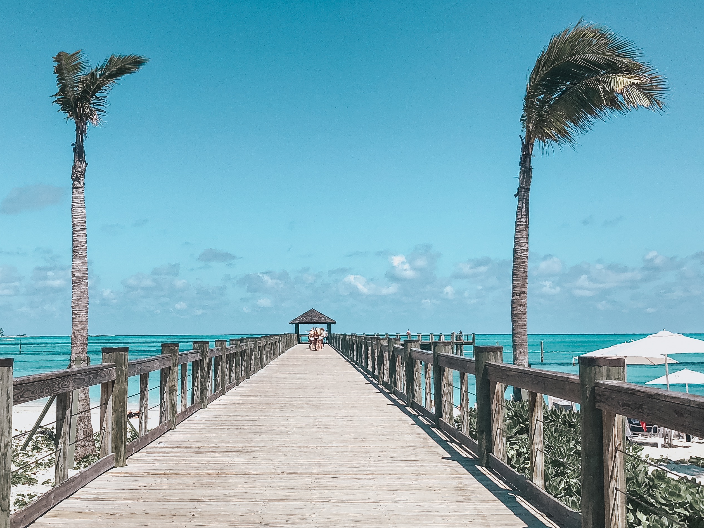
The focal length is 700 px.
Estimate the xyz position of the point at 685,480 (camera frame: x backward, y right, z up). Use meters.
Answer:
(-5.43, 2.43, -1.59)

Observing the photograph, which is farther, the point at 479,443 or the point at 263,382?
the point at 263,382

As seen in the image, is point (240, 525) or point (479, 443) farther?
point (479, 443)

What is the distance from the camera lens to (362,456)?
7207mm

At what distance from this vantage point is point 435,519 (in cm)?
487

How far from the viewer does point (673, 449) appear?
19.5 m

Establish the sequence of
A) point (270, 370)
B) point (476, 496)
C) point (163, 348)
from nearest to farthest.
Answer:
1. point (476, 496)
2. point (163, 348)
3. point (270, 370)

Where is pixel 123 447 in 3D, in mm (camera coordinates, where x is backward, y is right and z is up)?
(-6513, -2187, -1755)

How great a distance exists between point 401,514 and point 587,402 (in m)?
1.59

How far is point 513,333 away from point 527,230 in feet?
6.75

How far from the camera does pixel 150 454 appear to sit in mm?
7116

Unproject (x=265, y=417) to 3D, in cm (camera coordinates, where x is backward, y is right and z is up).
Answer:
(-1025, -129, -226)

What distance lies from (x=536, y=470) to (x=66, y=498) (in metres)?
3.56

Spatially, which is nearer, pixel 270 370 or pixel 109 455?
pixel 109 455

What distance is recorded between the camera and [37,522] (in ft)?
14.8

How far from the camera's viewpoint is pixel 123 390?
659 centimetres

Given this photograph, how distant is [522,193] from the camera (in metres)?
14.4

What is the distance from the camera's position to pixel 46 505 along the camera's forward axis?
4.79 metres

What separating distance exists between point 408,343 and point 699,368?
252ft

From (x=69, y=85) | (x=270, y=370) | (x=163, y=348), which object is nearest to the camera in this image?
(x=163, y=348)

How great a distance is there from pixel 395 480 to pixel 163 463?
228 cm

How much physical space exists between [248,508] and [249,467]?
1.52 m

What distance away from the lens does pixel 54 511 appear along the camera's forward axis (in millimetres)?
4792
